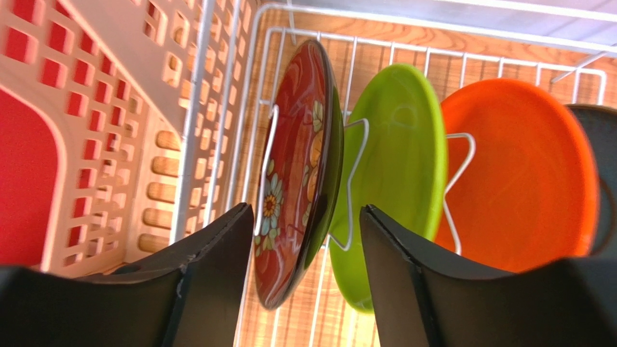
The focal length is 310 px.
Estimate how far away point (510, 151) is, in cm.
16.8
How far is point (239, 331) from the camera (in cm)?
28.0
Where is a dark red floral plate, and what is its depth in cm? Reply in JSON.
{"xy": [314, 88], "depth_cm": 14.6}
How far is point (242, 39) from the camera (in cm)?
23.5
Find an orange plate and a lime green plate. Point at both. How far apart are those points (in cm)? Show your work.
Orange plate: at (521, 198), depth ≈ 15.9 cm
Lime green plate: at (408, 146), depth ≈ 15.3 cm
Difference across the image ≈ 6.6 cm
Depth difference = 15.9 - 15.3 = 0.6 cm
Distance = √(difference across the image² + depth difference²) = √(6.6² + 0.6²) = 6.6 cm
